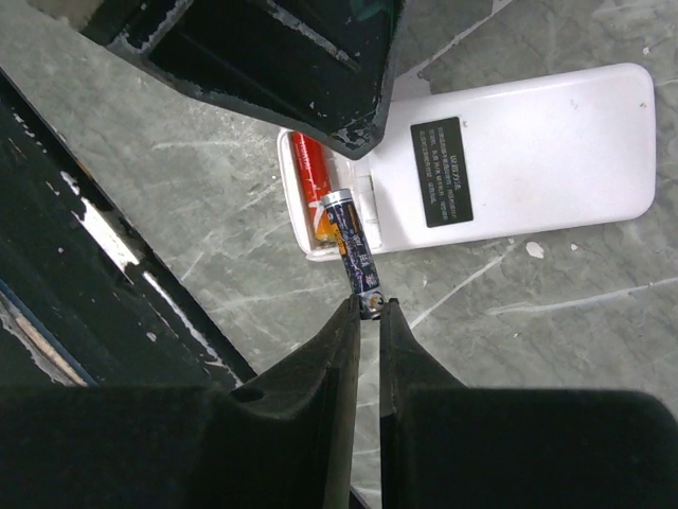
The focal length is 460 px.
the dark battery near (338, 202) L-R distance from jaws: 10 mm to the left
the dark battery near (338, 202) camera range: 145 mm
the red-orange battery near (313, 172) L/R: Left
